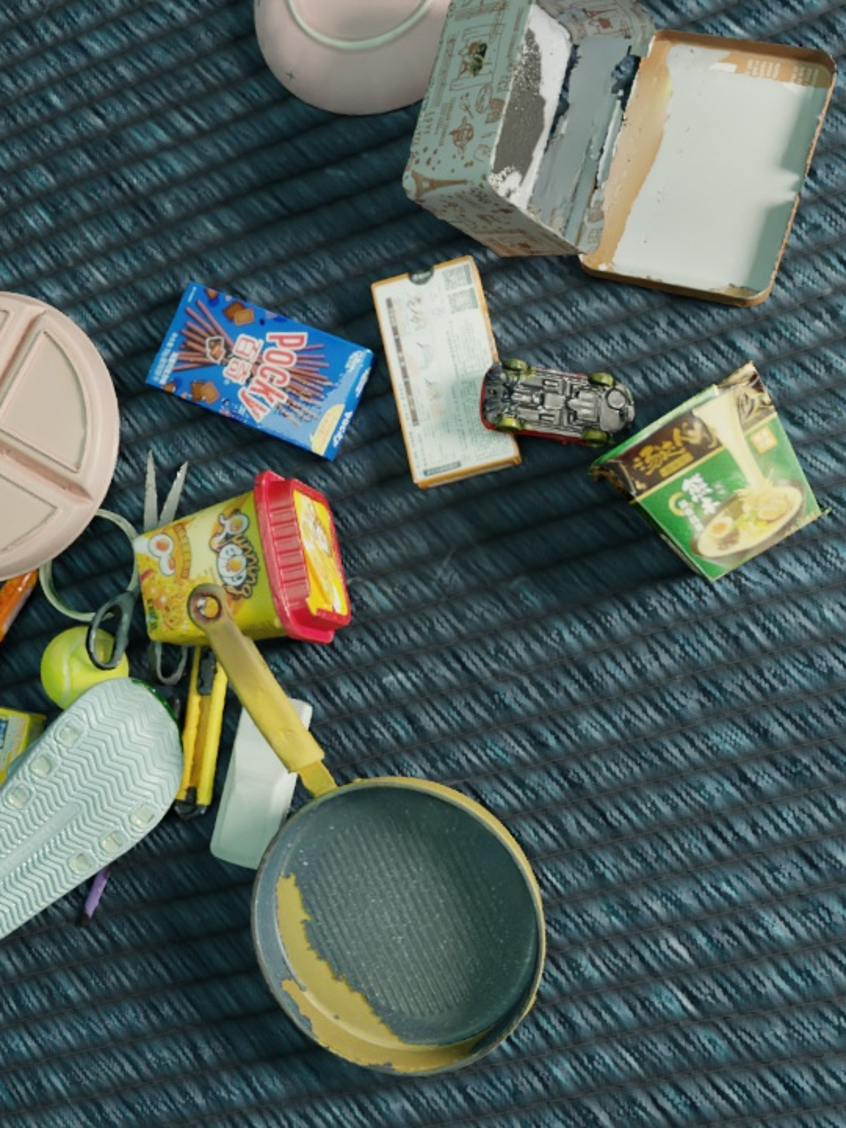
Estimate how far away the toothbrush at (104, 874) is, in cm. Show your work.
Edge pixels: (160, 695), (90, 924)
Real size across the view ≈ 17.8 cm
Size in pixels = sqrt((160 - 90)^2 + (924 - 695)^2) = 239 px
Focal length ≈ 1440 px
Distance from the camera = focal length * real size / size in pixels = 1440 * 17.8 / 239 = 107.2 cm
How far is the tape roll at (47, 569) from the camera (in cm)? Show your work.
Edge pixels: (55, 610), (136, 530)
Real size across the view ≈ 8.7 cm
Size in pixels = sqrt((136 - 55)^2 + (610 - 530)^2) = 114 px
Distance from the camera = focal length * real size / size in pixels = 1440 * 8.7 / 114 = 109.9 cm
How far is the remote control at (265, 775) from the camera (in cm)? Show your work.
Edge pixels: (290, 698), (249, 869)
Real size across the view ≈ 12.7 cm
Size in pixels = sqrt((290 - 249)^2 + (869 - 698)^2) = 176 px
Distance from the camera = focal length * real size / size in pixels = 1440 * 12.7 / 176 = 103.9 cm
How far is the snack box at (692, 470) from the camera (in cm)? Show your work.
Edge pixels: (591, 475), (758, 372)
Real size across the view ≈ 12.5 cm
Size in pixels = sqrt((758 - 591)^2 + (475 - 372)^2) = 196 px
Distance from the camera = focal length * real size / size in pixels = 1440 * 12.5 / 196 = 91.8 cm
